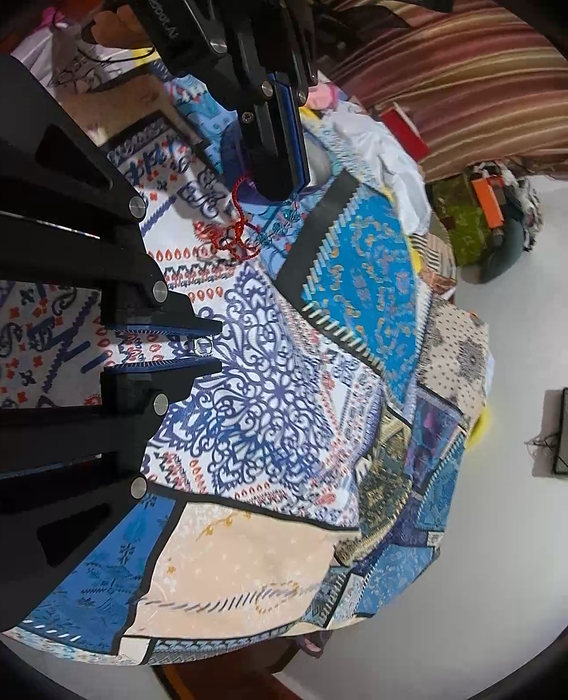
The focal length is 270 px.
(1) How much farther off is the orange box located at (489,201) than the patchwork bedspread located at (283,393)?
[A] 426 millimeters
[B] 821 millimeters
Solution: [B]
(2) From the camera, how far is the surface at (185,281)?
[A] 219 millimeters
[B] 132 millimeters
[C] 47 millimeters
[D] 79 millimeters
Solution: [B]
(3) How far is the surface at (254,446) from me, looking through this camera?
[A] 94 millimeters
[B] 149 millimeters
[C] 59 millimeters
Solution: [B]
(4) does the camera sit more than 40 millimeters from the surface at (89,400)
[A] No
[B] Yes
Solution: [B]
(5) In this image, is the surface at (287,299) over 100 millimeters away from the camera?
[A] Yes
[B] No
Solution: [A]
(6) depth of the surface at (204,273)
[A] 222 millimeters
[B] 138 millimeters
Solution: [B]
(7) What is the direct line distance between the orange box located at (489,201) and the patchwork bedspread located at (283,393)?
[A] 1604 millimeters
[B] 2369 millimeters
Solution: [A]
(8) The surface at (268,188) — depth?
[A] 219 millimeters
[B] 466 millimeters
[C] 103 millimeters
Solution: [C]
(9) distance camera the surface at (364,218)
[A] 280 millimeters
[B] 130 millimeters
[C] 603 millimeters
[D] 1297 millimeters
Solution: [A]
